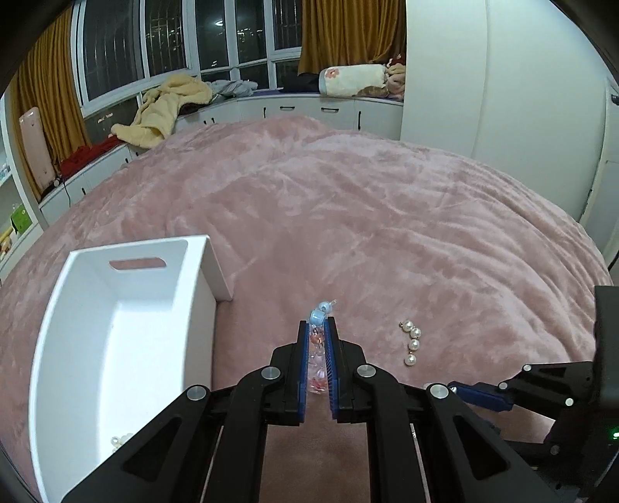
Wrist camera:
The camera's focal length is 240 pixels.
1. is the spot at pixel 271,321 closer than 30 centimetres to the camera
yep
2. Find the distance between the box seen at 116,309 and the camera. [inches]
around 9.0 inches
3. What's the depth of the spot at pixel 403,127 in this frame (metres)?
around 0.978 metres
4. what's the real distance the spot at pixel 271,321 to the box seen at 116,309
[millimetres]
around 215 millimetres
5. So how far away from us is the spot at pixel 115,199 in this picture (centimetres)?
around 50.5 centimetres
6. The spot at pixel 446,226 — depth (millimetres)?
around 340 millimetres
